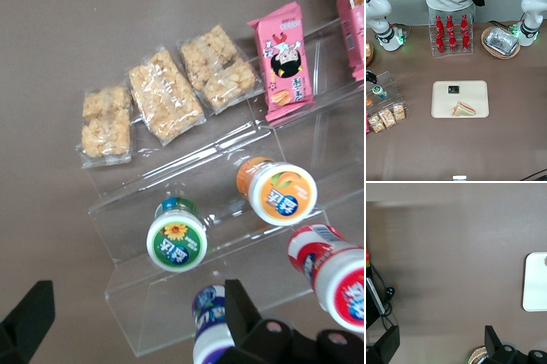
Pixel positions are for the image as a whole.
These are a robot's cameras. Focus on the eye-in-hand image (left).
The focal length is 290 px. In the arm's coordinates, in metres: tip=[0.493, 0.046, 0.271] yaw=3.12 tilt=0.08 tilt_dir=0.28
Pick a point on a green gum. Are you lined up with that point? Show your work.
Green gum: at (177, 240)
Going straight down, the gripper lands at: (160, 223)
Offset right in the image ≈ 0.015 m
Offset up in the image ≈ -0.015 m
Image right, in the arm's axes = (cos(yaw), sin(yaw)) = (cos(3.12), sin(3.12)) = (-1.000, 0.022)
Image up, in the arm's axes = (-sin(yaw), cos(yaw)) = (-0.022, -1.000)
Move = offset right × image right + offset up × image up = 0.015 × (-1.000, 0.022) + (-0.015) × (-0.022, -1.000) = (-0.015, 0.015) m
Goal = tip + move = (0.493, 0.046) + (-0.015, 0.015) = (0.478, 0.061) m
Length of the move = √((-0.015)² + 0.015²) = 0.021 m
Lined up (within 0.02 m)? 0.021 ≥ 0.02, so no
